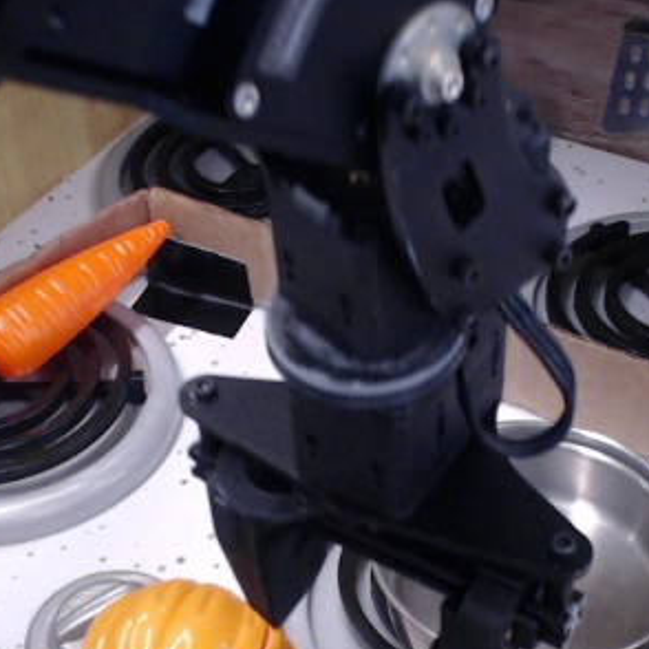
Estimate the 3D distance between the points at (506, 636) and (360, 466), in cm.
5.1
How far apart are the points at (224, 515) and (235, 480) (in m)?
0.009
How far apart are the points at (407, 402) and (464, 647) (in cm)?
6.6
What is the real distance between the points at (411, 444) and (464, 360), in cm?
2.2
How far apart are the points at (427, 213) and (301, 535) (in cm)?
13.7
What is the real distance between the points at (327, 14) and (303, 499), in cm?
14.6
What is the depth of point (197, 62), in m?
0.18
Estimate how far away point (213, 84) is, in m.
0.18
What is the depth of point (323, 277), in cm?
24.1
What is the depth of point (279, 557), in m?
0.33
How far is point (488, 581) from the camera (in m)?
0.29
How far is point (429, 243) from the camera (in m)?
0.22
